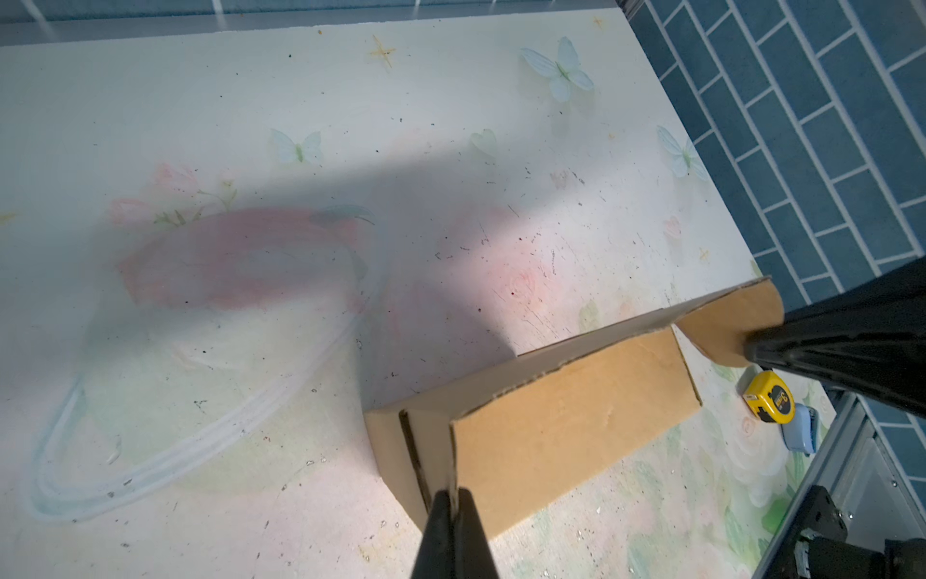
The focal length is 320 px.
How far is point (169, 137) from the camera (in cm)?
25.3
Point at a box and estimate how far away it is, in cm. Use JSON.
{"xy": [538, 453], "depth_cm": 13.8}
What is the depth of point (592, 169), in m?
0.43
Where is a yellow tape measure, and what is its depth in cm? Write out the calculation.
Position in the image: (769, 399)
Edge pixels: (756, 415), (786, 385)
Span in pixels = √((786 - 756)² + (415 - 385)²) = 42 px
Real span ≈ 6.0 cm
Depth = focal length × real span / span in pixels = 320 × 6.0 / 42 = 45.7 cm
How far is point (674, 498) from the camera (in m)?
0.36
